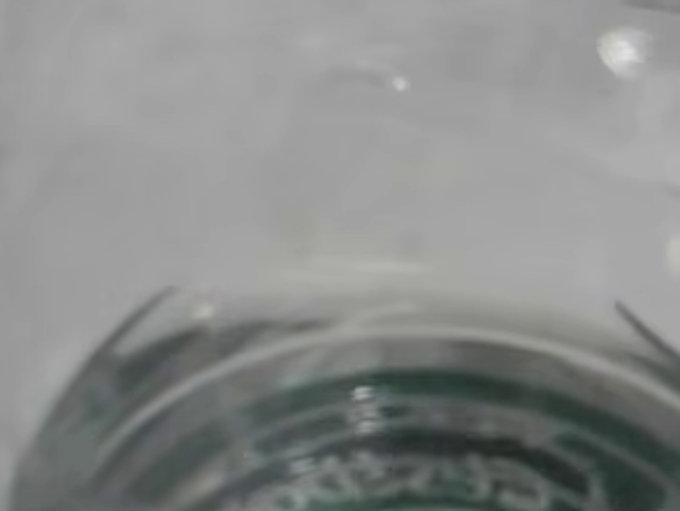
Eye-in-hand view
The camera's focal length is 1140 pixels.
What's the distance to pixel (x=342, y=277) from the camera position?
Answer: 31.2 centimeters
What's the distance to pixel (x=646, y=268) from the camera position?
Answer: 33.5 centimeters
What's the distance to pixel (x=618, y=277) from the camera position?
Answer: 32.8 centimeters
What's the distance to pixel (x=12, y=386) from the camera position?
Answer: 25.9 centimeters
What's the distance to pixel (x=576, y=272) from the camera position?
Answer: 32.8 centimeters
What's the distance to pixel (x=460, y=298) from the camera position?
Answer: 30.7 centimeters
